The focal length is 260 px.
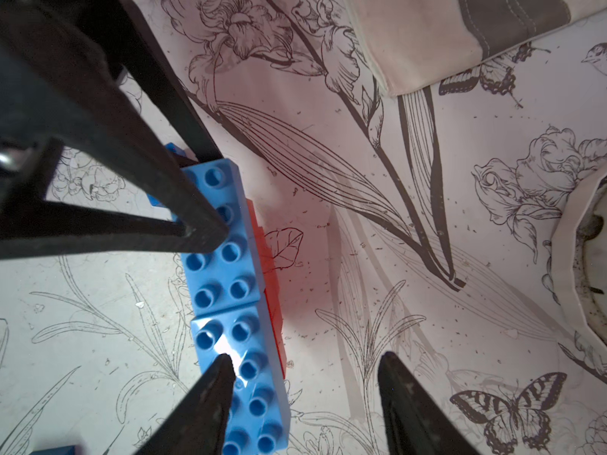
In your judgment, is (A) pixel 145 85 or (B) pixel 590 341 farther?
(B) pixel 590 341

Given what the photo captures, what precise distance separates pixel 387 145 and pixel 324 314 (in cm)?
13.2

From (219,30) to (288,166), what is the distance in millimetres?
113

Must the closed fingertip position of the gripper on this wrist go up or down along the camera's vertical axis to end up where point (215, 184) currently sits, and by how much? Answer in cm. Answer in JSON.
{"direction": "up", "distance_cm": 6.7}

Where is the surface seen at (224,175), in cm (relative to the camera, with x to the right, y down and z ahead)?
(-3.5, -2.2, 11.4)

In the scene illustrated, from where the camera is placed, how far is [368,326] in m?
0.198

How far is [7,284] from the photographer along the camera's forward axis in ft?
0.640

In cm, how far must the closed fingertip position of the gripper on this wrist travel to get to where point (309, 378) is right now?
11.7

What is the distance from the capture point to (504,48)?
19.1 centimetres

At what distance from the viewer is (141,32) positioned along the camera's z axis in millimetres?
98

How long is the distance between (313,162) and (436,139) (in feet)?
0.323

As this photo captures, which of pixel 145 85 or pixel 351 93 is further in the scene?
pixel 351 93

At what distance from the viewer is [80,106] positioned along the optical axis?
0.180 feet

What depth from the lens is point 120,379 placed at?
0.642ft

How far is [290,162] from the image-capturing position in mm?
198

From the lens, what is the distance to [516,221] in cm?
19.9

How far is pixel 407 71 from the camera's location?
0.192m

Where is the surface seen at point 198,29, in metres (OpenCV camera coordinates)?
(-0.082, -0.145, 0.198)

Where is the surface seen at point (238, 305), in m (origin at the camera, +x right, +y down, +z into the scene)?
(-0.029, 0.032, 0.116)

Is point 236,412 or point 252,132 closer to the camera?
point 236,412

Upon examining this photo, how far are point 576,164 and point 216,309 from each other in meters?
0.282

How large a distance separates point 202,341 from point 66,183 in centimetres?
17.6

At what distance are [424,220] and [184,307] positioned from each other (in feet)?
0.639

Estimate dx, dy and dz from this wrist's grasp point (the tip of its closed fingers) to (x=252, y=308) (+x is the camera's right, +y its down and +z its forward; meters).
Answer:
(-0.024, -0.016, 0.017)

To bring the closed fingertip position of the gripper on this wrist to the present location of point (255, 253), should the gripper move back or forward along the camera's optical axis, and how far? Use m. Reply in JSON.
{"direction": "forward", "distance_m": 0.025}
